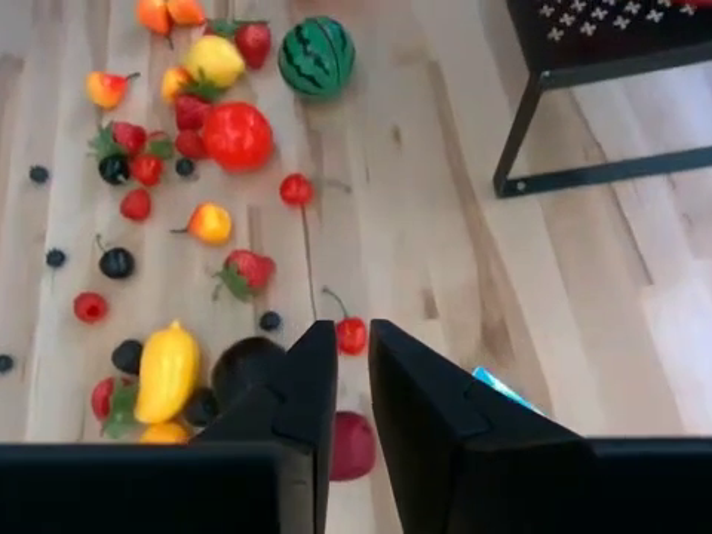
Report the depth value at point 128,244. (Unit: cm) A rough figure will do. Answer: 38 cm
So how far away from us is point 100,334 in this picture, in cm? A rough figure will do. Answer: 35 cm
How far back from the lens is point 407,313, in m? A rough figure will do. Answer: 0.34 m
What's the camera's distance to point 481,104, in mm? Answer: 398 mm
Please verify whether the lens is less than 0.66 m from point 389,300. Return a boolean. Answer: true
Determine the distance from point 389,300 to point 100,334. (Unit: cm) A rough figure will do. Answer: 22 cm
